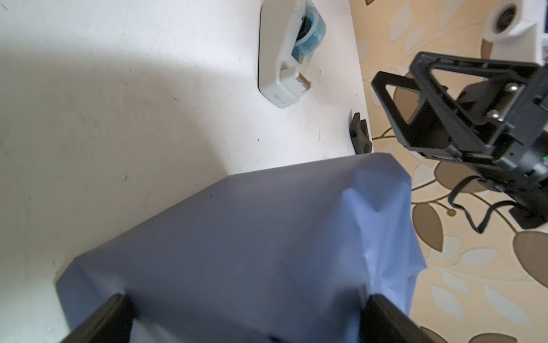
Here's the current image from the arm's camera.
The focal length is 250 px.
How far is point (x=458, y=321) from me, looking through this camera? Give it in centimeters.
around 65.2 cm
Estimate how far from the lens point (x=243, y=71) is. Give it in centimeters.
around 25.7 cm
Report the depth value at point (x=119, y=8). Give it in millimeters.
around 155 mm
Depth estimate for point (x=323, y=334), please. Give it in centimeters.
around 8.2 cm
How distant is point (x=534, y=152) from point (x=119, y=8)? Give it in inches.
around 12.8 in
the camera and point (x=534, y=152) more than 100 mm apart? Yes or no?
yes
